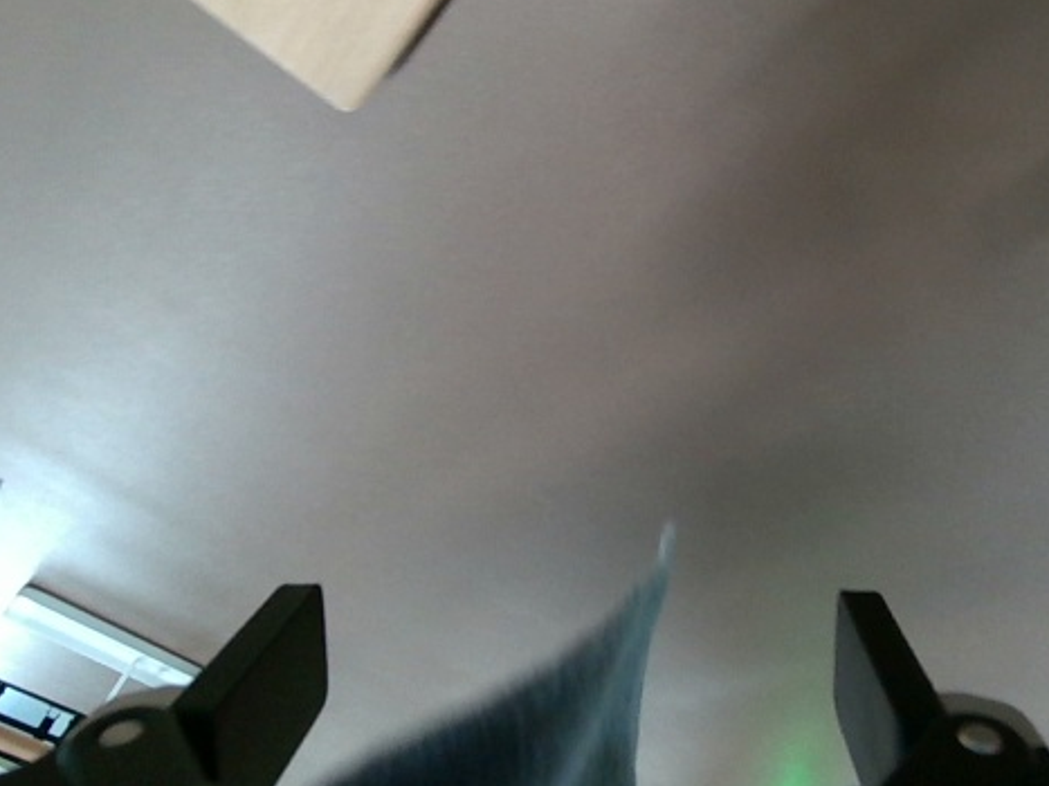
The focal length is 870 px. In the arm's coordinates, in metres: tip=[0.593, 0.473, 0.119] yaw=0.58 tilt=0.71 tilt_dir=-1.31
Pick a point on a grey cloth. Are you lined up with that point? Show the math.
Grey cloth: at (528, 751)
Where the gripper would land if it went straight down: (714, 209)
Offset right in the picture ≈ -0.004 m
Offset up in the picture ≈ -0.012 m
Picture right, in the arm's axes = (cos(yaw), sin(yaw)) = (cos(0.58), sin(0.58)) = (0.836, 0.548)
Picture up, in the arm's axes = (-sin(yaw), cos(yaw)) = (-0.548, 0.836)
Move = offset right × picture right + offset up × picture up = -0.004 × (0.836, 0.548) + (-0.012) × (-0.548, 0.836) = (0.003, -0.012) m
Target = tip + move = (0.593, 0.473) + (0.003, -0.012) = (0.596, 0.461) m
Distance to move = √(0.003² + (-0.012)²) = 0.012 m
Lined up (within 0.02 m)? 0.012 < 0.02, so yes
